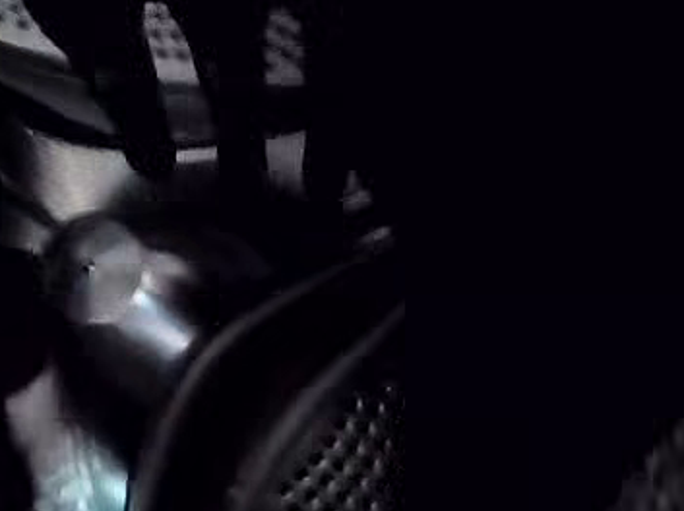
is the surface at (x=157, y=364) closer than 3 inches to the camera
(Y/N)
N
If I'm looking through this camera, how far away is the surface at (x=132, y=229)? (in inches) Leave out the unit.
5.2
Which one is more distant from the lens: the surface at (x=208, y=66) or the surface at (x=183, y=196)?
surface at (x=183, y=196)
Find the distance between the surface at (x=163, y=179) and the camera. (in inches) Leave out the unit.
5.0
i need the depth for the surface at (x=196, y=51)
(in inches) Leave out the unit.
3.5
